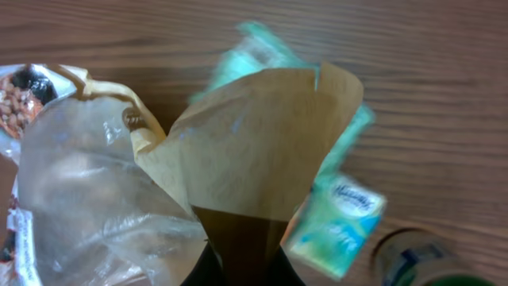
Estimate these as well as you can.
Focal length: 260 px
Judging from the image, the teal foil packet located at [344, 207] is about 0.08 meters long.
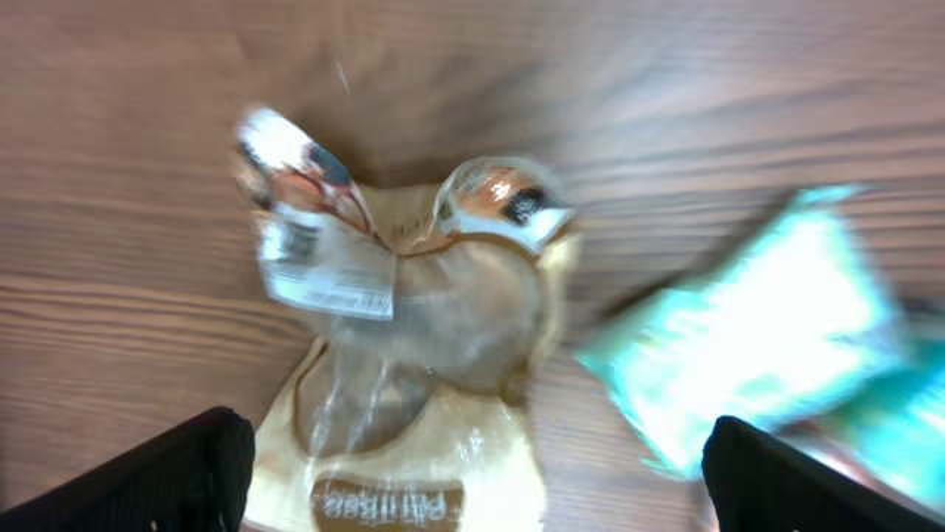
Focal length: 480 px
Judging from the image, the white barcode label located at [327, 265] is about 0.05 meters long.
